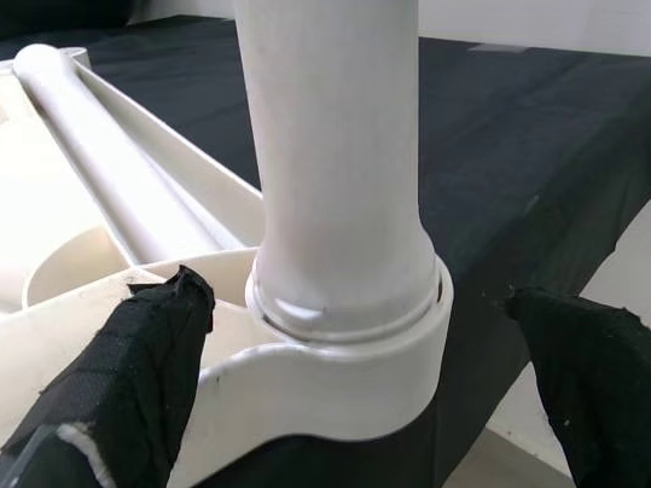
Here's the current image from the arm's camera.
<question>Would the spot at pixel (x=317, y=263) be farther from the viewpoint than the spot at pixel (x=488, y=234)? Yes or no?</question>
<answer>no</answer>
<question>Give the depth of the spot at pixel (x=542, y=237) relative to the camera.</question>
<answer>The spot at pixel (x=542, y=237) sits about 28.8 cm away.</answer>
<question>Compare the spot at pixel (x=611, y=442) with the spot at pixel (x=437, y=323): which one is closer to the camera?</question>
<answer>The spot at pixel (x=611, y=442).</answer>
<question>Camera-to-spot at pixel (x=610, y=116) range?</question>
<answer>Approximately 36.4 cm.</answer>
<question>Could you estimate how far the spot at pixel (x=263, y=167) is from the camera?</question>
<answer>It's about 12.8 cm away.</answer>
